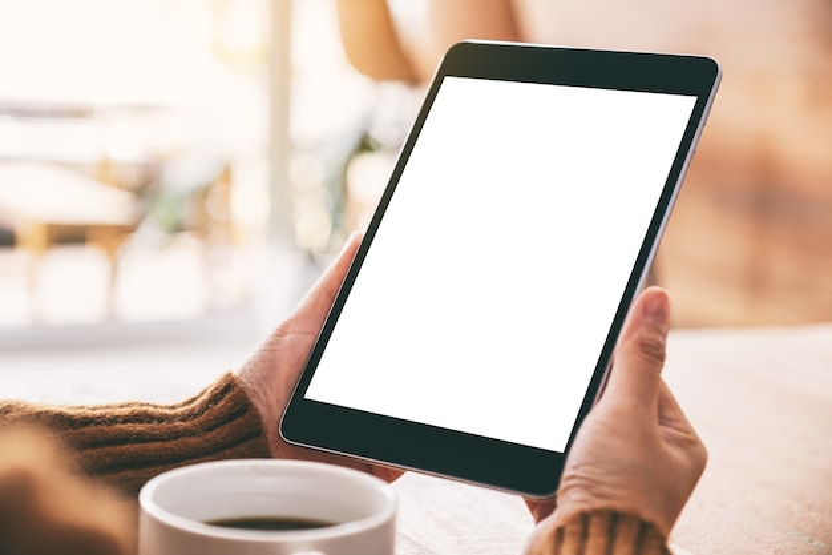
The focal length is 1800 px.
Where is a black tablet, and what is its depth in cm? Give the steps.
Pixel: (504, 261)
Endpoints: (384, 461), (627, 53)
Size in pixels = √((627 - 384)² + (461 - 53)²) = 475 px
Real size ≈ 20.3 cm
Distance = focal length · real size / size in pixels = 1800 · 20.3 / 475 = 76.9 cm
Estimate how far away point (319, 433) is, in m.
0.772
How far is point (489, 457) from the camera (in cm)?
72.8
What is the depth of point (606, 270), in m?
0.746
